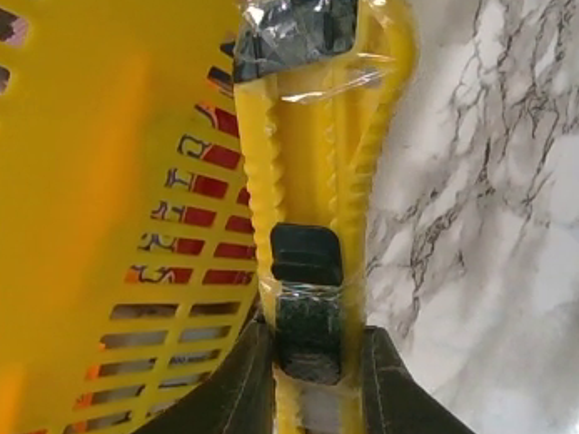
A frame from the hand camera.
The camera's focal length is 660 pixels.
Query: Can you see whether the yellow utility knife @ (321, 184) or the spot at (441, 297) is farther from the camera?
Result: spot at (441, 297)
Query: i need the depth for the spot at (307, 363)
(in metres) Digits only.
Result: 0.139
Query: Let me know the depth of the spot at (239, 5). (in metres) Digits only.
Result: 0.265
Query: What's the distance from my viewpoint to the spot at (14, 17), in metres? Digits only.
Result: 0.259
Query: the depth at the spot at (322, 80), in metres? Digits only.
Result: 0.108
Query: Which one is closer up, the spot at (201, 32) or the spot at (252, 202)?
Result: spot at (252, 202)
